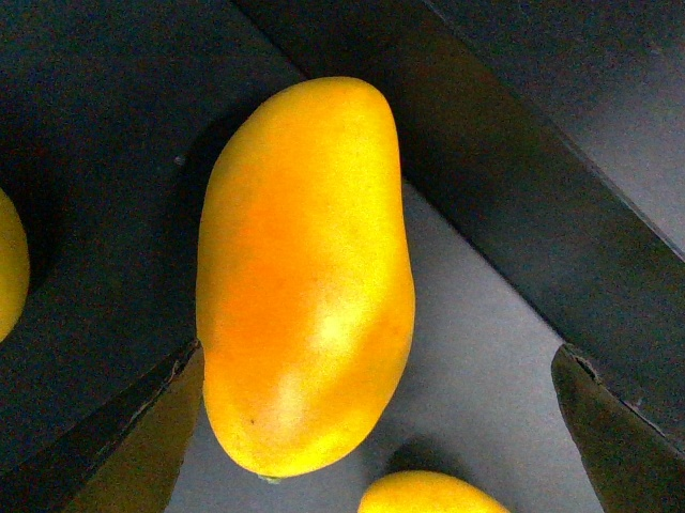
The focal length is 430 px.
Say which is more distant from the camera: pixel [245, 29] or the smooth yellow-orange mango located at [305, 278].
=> Pixel [245, 29]
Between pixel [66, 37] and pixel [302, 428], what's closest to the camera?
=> Pixel [302, 428]
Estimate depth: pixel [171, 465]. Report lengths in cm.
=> Around 8.5 cm
